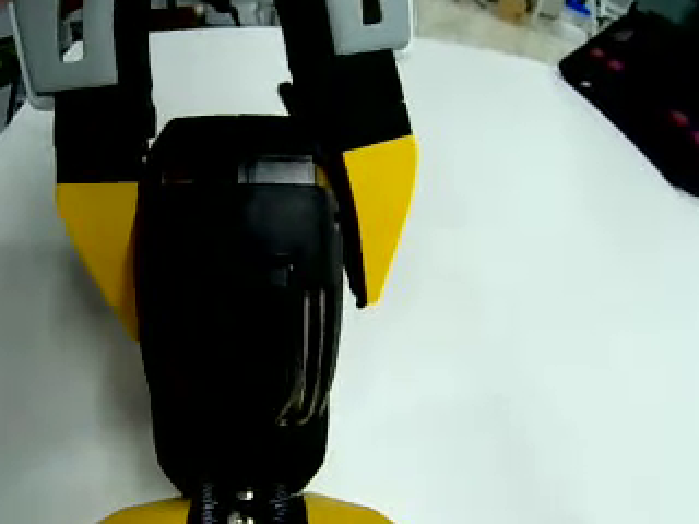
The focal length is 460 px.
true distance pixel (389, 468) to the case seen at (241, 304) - 8 centimetres
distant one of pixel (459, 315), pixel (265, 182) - pixel (459, 315)
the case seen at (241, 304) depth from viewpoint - 9 centimetres
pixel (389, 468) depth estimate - 14 centimetres
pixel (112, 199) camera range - 10 centimetres
